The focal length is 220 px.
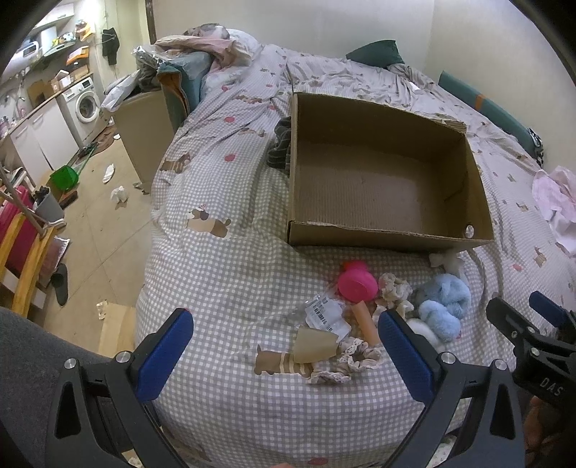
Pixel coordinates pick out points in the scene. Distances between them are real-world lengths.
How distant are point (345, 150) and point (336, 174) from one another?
2.07 inches

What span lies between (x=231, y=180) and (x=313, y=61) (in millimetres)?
982

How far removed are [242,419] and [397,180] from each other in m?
0.394

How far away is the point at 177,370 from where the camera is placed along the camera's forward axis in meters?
0.183

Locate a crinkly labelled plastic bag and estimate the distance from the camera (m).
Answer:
(324,313), 0.225 m

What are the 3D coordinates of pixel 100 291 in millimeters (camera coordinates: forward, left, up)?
(735, 845, -210)

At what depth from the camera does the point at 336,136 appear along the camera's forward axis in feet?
1.043

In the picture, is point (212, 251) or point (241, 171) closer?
point (212, 251)

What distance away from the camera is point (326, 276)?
0.257 m

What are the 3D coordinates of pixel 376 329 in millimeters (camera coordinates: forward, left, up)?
(214, -98, -91)

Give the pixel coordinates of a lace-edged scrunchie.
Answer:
(356, 356)

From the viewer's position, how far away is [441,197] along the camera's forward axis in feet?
1.053

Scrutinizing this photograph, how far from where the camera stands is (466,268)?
0.853ft

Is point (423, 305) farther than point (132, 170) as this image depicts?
No

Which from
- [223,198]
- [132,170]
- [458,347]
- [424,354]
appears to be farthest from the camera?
[132,170]

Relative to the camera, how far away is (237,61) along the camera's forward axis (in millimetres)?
498

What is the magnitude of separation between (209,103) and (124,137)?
527mm

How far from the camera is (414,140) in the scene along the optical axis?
291 mm

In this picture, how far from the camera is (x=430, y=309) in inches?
7.64
